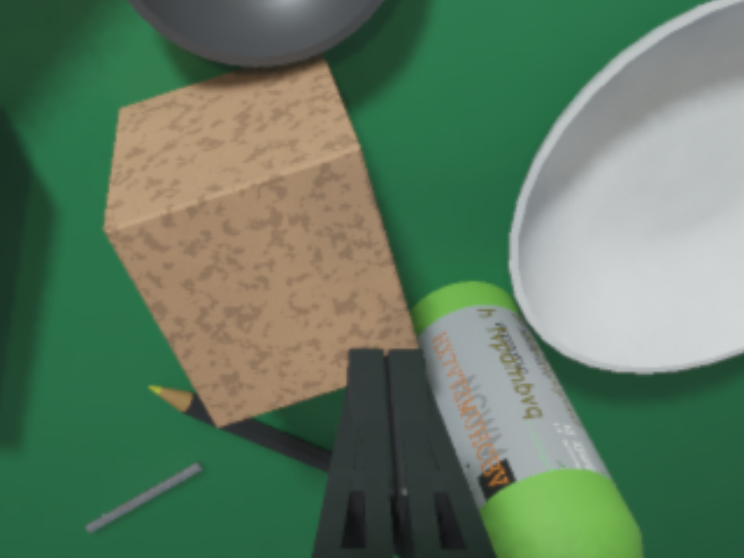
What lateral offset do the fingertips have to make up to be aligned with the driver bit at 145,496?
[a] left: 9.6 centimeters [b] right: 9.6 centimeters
[a]
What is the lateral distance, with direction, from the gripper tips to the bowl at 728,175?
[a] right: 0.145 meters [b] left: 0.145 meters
[a]
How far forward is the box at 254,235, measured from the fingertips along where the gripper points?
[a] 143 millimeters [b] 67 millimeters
[b]
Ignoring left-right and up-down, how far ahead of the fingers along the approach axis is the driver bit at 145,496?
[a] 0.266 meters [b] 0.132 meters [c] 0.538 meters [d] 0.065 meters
[b]
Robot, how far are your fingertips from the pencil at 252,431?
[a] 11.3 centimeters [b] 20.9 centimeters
[b]
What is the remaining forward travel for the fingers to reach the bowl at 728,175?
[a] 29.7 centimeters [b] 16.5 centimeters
[b]
